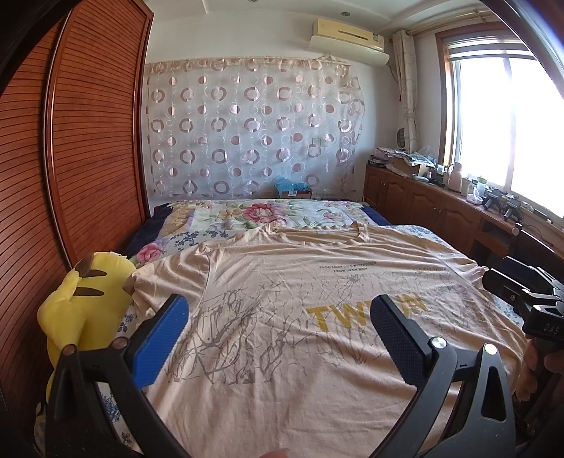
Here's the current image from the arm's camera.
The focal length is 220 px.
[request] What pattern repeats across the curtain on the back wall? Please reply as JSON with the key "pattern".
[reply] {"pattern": "rings"}
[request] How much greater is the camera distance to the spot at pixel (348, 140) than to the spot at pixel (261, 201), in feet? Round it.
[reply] 2
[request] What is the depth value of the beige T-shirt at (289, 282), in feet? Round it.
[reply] 1
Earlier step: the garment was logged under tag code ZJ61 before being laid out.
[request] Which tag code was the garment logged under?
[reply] ZJ61
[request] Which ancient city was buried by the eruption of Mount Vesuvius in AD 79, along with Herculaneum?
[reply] Pompeii
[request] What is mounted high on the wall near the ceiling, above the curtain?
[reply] An air conditioner
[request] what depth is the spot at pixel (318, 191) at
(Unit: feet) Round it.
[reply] 7
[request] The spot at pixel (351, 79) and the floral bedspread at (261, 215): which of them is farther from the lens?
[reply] spot at pixel (351, 79)
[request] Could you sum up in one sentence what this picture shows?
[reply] A large beige T-shirt is spread out on a bed in a bright bedroom, with black gripper arms with blue pads in the foreground.
